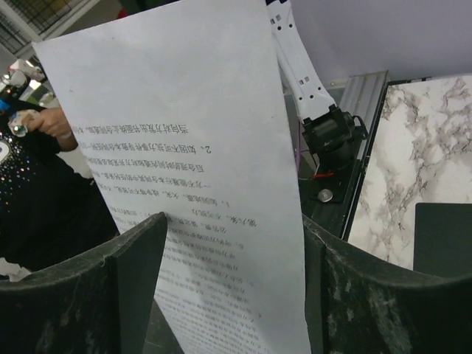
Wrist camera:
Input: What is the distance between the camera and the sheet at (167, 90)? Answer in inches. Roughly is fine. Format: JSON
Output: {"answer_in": 4}
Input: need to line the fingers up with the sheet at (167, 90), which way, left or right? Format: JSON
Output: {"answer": "left"}
